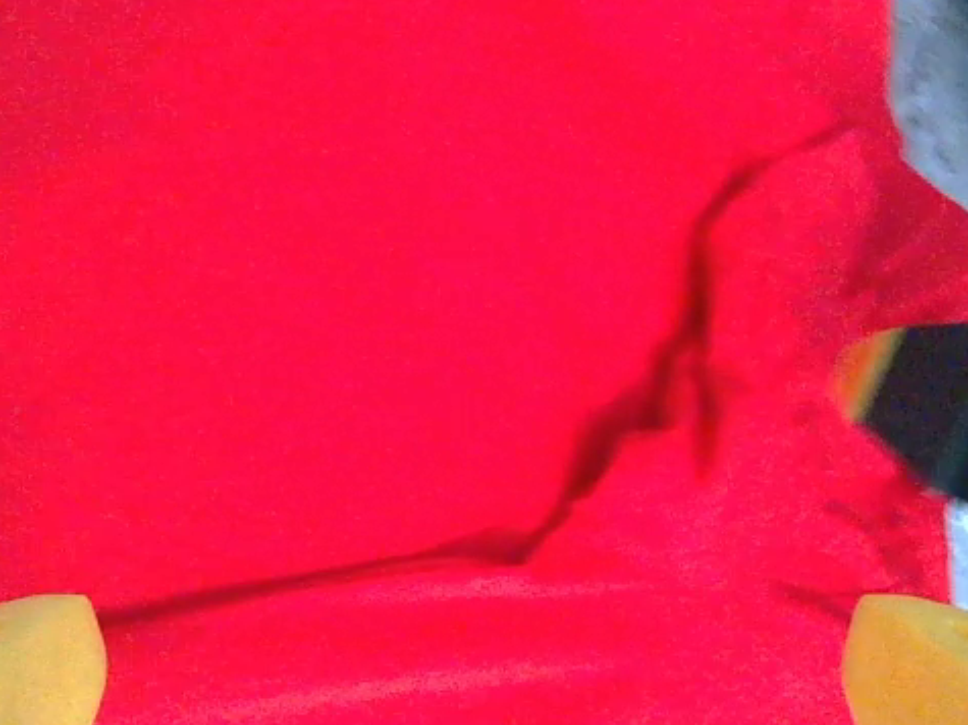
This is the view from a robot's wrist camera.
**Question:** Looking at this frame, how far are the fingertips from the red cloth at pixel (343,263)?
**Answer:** 13.9 cm

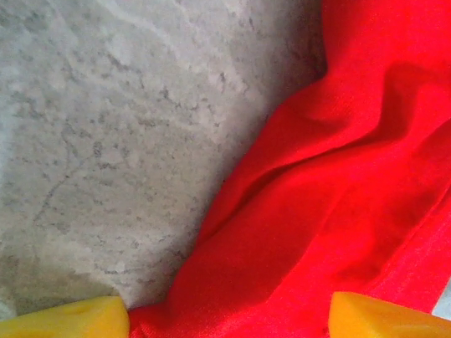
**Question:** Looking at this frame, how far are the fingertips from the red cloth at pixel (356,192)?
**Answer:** 5.6 cm

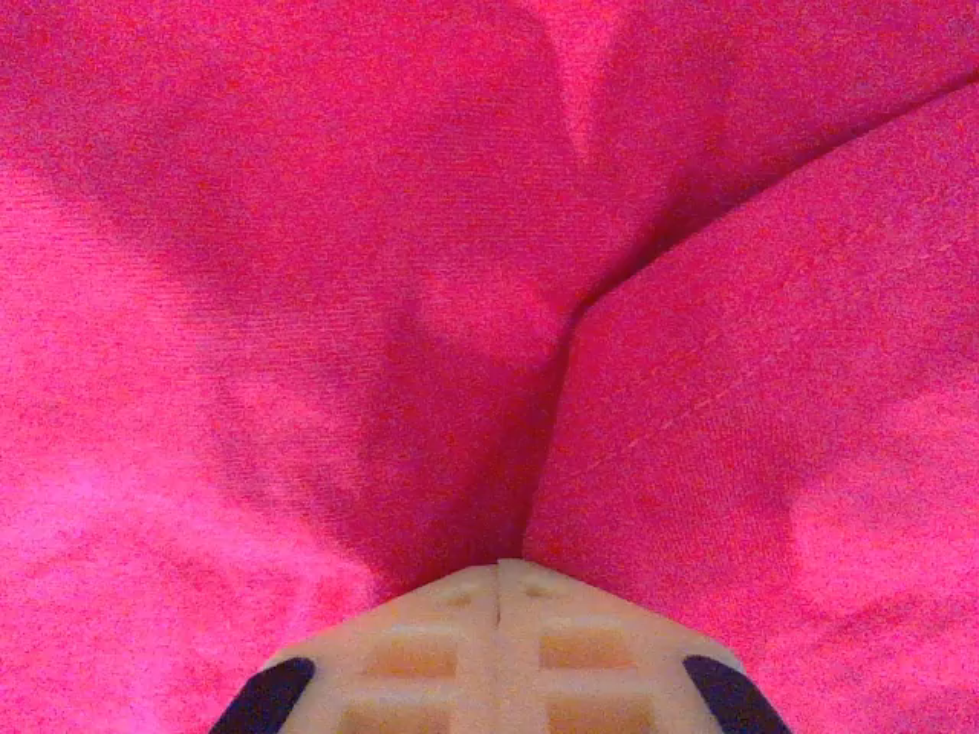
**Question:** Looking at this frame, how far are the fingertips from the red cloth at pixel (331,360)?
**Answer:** 4.5 cm

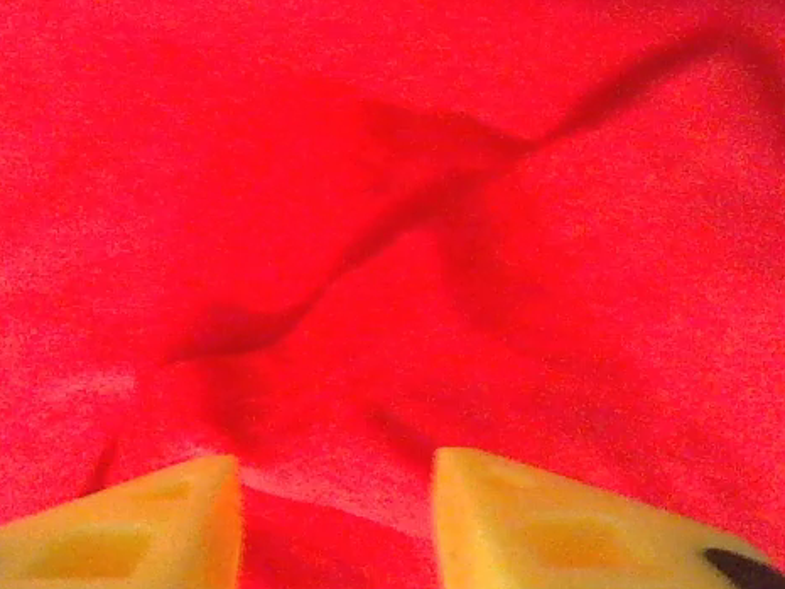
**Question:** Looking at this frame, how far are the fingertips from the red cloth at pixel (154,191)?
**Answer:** 9.4 cm

